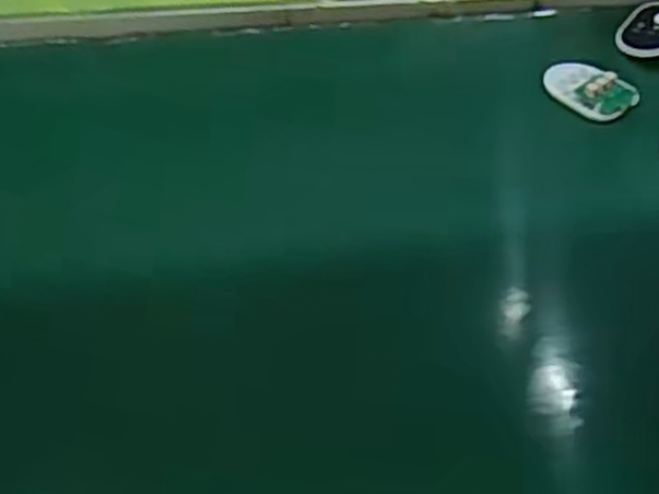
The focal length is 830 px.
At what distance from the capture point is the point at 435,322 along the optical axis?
0.803 m

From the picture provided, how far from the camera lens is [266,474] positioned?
0.733 m

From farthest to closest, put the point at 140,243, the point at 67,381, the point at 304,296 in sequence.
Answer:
the point at 304,296 > the point at 140,243 > the point at 67,381

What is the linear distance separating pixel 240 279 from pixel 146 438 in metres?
0.166

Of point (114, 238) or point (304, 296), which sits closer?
point (114, 238)

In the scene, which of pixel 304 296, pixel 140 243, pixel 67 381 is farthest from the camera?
pixel 304 296

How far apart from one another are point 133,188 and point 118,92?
82 millimetres

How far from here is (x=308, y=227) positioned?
80.5 cm

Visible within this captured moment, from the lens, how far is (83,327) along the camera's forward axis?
665 millimetres

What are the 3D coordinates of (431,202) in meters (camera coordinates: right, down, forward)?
(0.102, -0.045, 0.834)

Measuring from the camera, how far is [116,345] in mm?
683

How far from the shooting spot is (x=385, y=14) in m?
0.585

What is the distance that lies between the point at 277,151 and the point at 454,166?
0.180 metres

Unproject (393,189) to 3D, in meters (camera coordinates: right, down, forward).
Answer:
(0.065, -0.058, 0.832)

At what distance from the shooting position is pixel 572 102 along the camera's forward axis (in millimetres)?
521

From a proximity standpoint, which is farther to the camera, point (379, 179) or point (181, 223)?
point (379, 179)

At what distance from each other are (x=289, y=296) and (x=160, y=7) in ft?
1.041

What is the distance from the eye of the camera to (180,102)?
752 millimetres

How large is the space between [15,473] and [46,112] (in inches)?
10.71

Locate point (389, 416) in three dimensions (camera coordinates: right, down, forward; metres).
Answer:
(0.056, 0.159, 0.778)

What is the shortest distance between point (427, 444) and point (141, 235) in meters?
0.323

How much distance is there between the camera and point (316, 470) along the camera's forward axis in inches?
29.53

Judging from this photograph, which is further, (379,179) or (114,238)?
(379,179)
